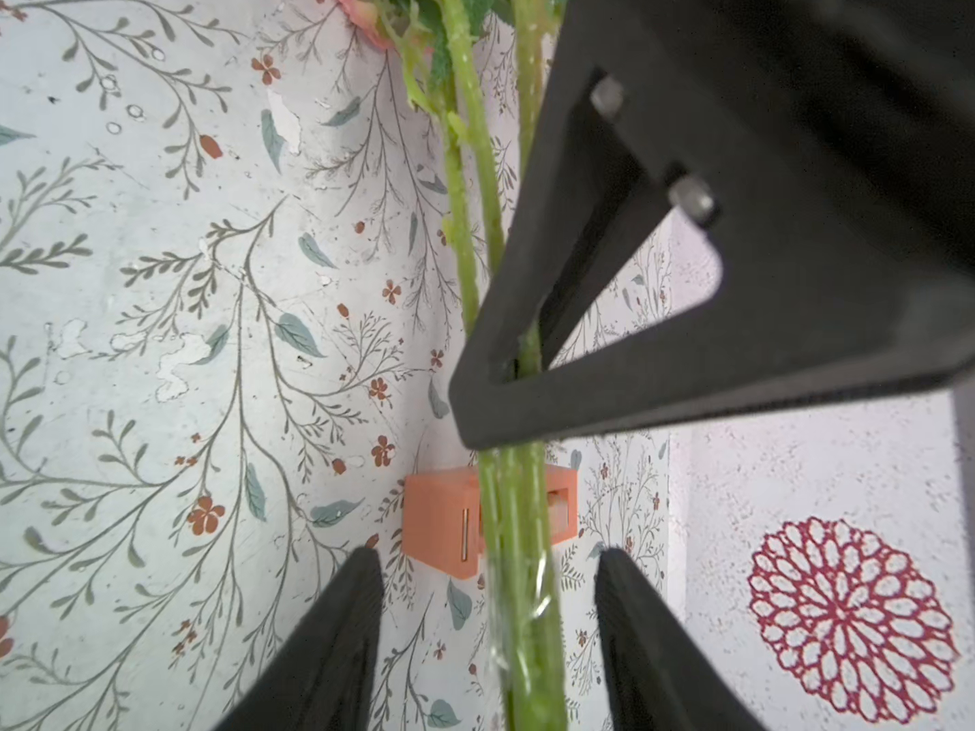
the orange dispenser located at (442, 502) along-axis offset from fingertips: 13.0cm.
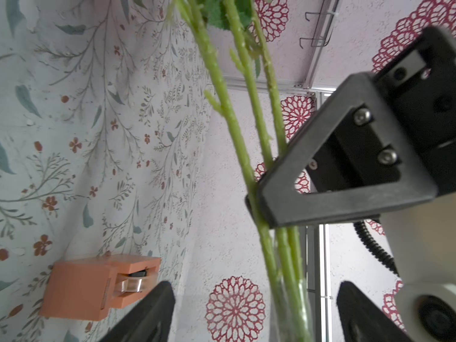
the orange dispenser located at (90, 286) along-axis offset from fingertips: 6.6cm.
